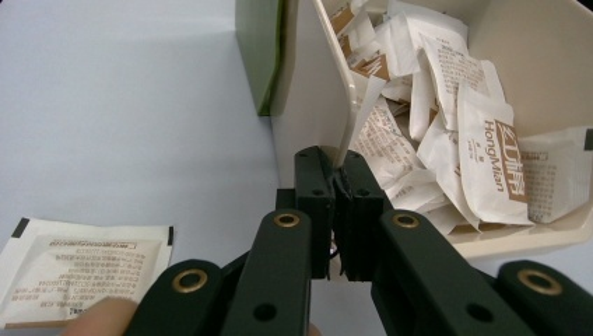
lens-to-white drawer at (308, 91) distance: 11.3 cm
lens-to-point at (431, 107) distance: 14.5 cm
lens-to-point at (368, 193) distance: 8.2 cm
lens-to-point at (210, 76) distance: 24.1 cm
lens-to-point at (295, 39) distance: 12.1 cm
